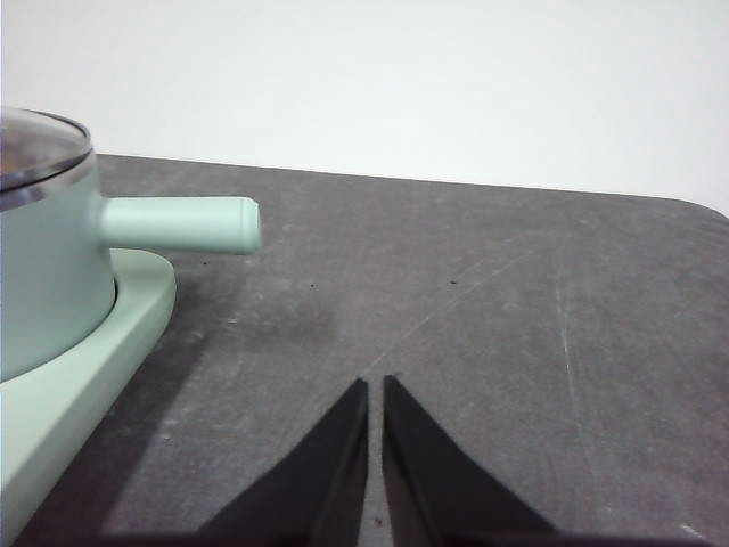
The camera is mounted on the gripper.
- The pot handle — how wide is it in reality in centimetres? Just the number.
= 3
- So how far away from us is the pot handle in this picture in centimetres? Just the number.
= 26
